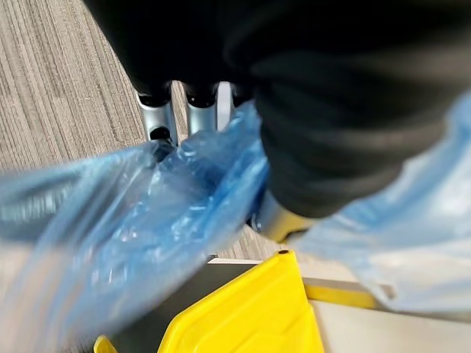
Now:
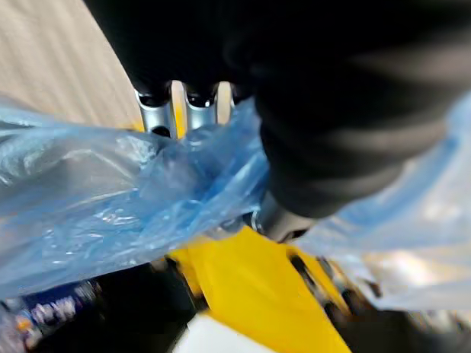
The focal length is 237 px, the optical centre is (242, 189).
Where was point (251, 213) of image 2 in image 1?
on the gripper
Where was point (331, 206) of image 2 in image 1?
on the gripper
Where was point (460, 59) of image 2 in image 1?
on the gripper
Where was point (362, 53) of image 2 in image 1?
on the gripper
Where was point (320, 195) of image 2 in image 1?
on the gripper
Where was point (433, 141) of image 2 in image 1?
on the gripper
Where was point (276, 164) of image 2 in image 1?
on the gripper
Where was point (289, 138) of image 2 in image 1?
on the gripper
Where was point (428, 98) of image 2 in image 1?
on the gripper
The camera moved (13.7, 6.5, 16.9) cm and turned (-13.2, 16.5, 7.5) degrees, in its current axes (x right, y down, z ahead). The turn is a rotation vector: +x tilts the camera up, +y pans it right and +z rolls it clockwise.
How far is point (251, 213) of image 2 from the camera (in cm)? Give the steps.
In image 1: it moves with the camera, so can't triangulate
Depth by eye ≈ 11.2 cm
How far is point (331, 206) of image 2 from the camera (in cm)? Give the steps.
In image 1: it moves with the camera, so can't triangulate
Depth by eye ≈ 7.5 cm
